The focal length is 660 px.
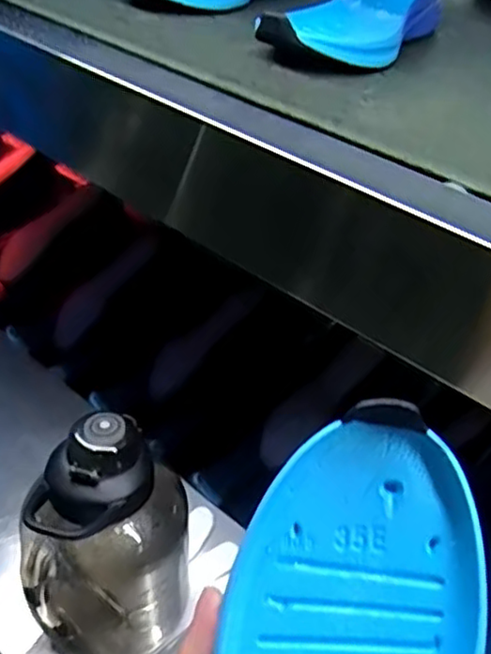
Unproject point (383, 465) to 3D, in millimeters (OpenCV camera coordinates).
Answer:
(51, 51, 240)

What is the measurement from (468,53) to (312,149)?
0.290 m

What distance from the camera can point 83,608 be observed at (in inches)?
21.35

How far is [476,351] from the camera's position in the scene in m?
0.843

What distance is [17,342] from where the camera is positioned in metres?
0.913

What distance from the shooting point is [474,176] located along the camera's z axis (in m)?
0.397

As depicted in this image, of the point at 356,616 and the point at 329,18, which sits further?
the point at 329,18

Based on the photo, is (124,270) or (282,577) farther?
(124,270)

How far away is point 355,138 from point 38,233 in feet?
2.374

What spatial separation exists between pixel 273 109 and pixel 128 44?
0.152m

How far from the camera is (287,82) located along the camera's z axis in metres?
0.508

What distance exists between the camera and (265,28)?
1.648ft

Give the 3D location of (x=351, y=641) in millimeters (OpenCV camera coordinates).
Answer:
(38, 114, 234)

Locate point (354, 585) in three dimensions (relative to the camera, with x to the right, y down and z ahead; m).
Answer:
(0.040, 0.095, 0.238)

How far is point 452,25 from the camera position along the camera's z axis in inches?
25.99

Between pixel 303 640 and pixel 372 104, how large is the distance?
370 mm

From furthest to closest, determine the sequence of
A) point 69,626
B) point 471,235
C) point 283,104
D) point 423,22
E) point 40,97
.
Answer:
point 40,97, point 423,22, point 69,626, point 283,104, point 471,235

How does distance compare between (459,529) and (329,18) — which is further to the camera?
(329,18)

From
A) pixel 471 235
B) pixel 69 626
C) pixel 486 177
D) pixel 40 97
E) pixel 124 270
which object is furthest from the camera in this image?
pixel 124 270

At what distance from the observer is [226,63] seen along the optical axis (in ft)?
1.715

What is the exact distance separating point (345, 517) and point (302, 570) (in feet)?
0.082

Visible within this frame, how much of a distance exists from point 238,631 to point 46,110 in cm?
63.6

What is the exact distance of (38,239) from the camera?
3.421ft
